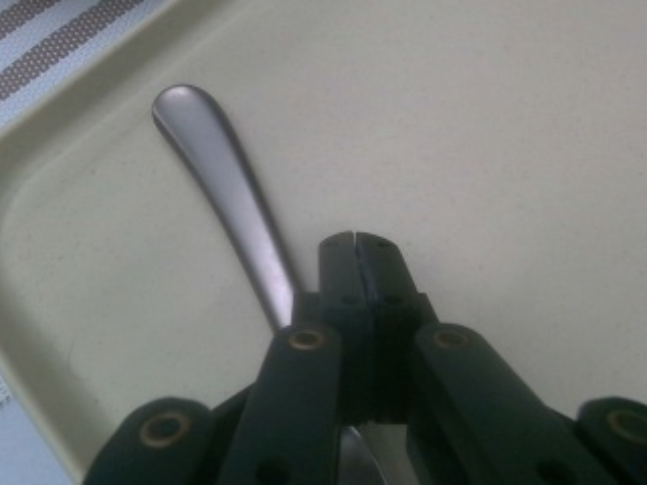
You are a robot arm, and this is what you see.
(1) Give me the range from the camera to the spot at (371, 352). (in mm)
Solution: ~77 millimetres
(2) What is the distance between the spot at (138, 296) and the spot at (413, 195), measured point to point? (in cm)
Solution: ~8.0 centimetres
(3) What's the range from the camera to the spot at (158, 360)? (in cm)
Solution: ~11.1 centimetres
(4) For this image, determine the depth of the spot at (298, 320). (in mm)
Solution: ~79 millimetres
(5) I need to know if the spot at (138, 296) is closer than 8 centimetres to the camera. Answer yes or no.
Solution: no
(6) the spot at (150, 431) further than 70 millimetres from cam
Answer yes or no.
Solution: no
